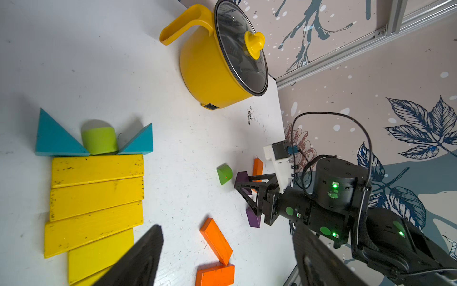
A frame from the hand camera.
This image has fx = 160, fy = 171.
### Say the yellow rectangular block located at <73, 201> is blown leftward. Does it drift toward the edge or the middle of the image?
the edge

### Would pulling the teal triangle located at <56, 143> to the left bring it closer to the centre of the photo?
no

